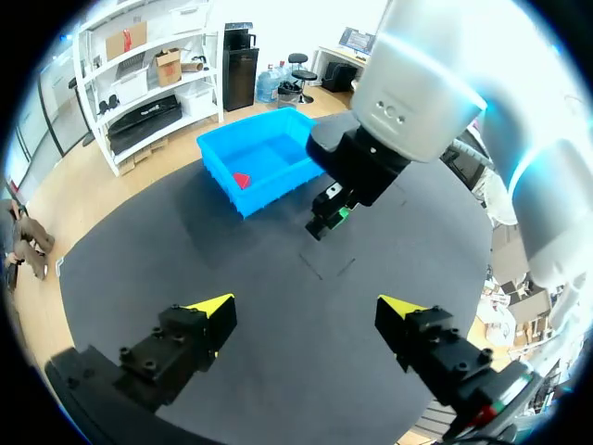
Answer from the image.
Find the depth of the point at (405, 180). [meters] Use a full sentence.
Looking through the camera, the point at (405, 180) is about 0.451 m away.
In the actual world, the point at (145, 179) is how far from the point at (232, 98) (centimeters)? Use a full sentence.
The distance from the point at (145, 179) to the point at (232, 98) is 111.6 cm.
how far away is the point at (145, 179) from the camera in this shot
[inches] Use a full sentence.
Relative to the camera, the point at (145, 179) sits at a depth of 42.4 in.
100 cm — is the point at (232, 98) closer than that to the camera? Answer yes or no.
No
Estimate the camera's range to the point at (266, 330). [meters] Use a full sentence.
Along the camera's viewing axis, the point at (266, 330) is 0.226 m out.
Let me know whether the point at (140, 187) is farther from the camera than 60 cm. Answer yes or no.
Yes
